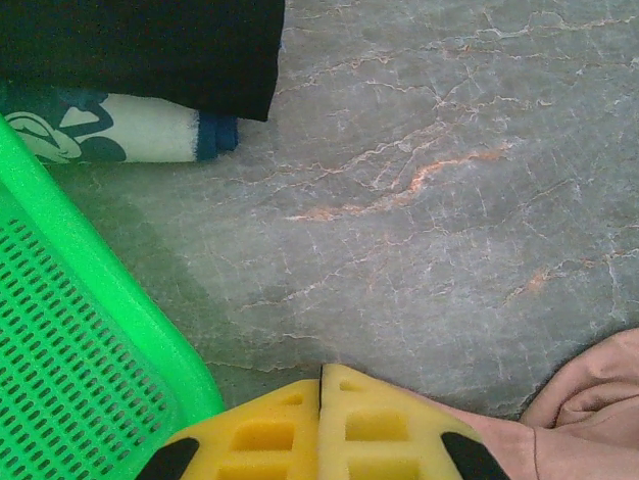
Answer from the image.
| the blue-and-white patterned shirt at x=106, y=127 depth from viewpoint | 22 cm |
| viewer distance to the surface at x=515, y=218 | 30 cm |
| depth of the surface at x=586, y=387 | 28 cm |
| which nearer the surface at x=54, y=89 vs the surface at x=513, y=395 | the surface at x=54, y=89 |
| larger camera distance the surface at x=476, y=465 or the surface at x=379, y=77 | the surface at x=379, y=77 |
